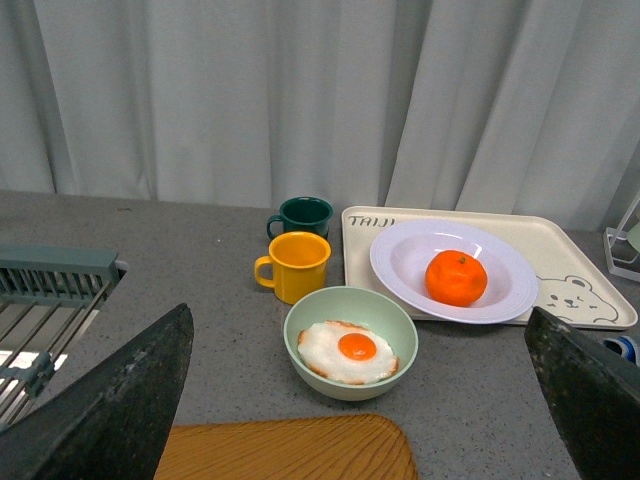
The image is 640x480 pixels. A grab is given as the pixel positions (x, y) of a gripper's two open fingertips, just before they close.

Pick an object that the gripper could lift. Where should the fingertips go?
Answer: [[474, 295], [528, 325]]

